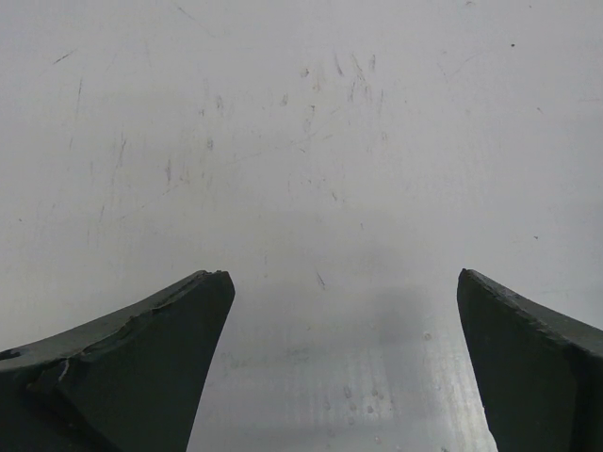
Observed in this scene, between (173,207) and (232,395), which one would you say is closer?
(232,395)

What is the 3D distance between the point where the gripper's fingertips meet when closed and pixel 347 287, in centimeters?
5.6

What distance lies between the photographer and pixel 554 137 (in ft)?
0.722

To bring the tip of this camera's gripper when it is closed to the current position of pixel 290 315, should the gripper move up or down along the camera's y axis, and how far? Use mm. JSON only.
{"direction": "down", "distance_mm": 24}

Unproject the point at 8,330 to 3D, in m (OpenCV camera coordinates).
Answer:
(-0.141, 0.051, 0.210)

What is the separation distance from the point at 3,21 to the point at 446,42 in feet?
0.918

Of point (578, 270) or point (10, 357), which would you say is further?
point (578, 270)

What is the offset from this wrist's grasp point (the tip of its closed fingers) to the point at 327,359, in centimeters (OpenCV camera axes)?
(-0.1, 4.3, 4.4)

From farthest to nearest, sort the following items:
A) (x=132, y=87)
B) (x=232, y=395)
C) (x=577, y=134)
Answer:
1. (x=132, y=87)
2. (x=577, y=134)
3. (x=232, y=395)

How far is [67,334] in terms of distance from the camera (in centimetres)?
9.2

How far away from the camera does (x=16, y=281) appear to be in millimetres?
218

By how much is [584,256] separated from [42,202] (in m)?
0.287

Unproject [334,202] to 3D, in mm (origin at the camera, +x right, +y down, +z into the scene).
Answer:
(18, -12, 218)

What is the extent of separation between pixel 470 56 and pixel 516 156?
0.072m

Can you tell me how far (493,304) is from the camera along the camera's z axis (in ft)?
0.360

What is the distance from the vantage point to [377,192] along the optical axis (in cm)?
21.8

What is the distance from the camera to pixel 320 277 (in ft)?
0.675

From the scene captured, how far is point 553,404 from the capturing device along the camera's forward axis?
78mm

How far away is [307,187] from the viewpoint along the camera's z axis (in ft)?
0.729

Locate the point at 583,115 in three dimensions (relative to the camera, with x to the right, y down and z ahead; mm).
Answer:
(165, -65, 223)

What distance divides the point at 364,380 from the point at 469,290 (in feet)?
0.263

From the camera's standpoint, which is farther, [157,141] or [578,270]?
[157,141]

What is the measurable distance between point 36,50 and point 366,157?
215mm

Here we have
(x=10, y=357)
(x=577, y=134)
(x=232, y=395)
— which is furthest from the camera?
(x=577, y=134)

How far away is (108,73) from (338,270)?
0.183 metres

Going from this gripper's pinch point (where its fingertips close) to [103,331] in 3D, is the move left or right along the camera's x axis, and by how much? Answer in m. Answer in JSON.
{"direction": "left", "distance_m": 0.056}

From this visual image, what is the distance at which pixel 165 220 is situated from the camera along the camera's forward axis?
0.223 metres
